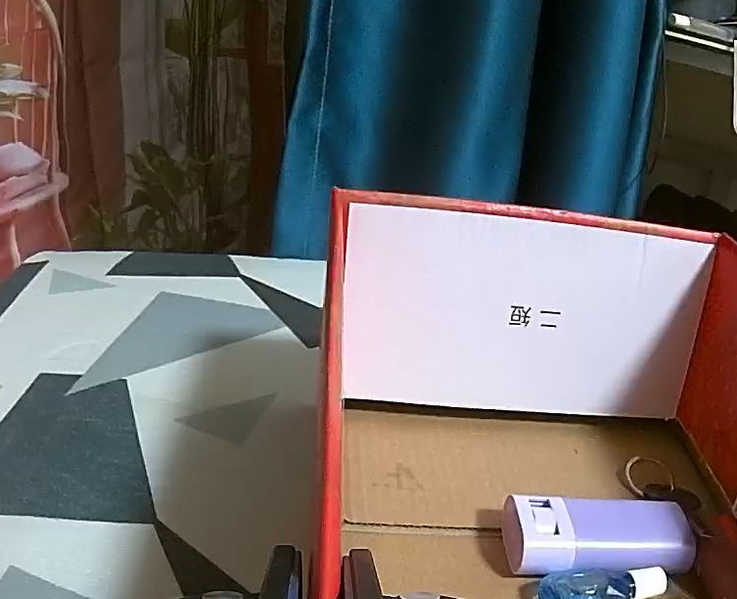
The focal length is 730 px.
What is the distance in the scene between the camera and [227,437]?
357 millimetres

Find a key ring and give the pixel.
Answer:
(655, 481)

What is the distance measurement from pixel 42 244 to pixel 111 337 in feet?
1.810

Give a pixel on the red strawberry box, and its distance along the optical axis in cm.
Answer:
(528, 319), 35.1 cm

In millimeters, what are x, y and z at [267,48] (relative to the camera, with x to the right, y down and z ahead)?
(-168, -440, 1204)

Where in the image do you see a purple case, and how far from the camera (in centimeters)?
(606,534), 25.5 centimeters

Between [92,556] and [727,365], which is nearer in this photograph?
[92,556]

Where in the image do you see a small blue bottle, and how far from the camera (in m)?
(591, 593), 0.243 m

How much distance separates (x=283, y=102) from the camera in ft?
4.209

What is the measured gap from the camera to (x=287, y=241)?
2.444 feet

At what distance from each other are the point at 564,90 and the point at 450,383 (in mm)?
507

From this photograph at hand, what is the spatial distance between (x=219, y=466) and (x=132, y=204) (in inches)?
30.76

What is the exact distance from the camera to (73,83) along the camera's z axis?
889 mm

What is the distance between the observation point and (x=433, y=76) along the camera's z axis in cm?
71.1

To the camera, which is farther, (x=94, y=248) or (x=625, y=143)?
(x=94, y=248)

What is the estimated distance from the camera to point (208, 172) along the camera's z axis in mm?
1157

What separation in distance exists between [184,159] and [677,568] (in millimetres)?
996

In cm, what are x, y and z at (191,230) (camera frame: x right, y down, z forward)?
(-28.5, -11.6, 115.4)

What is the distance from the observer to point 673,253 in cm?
34.7

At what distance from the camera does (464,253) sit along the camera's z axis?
341 millimetres

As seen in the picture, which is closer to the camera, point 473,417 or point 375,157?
point 473,417
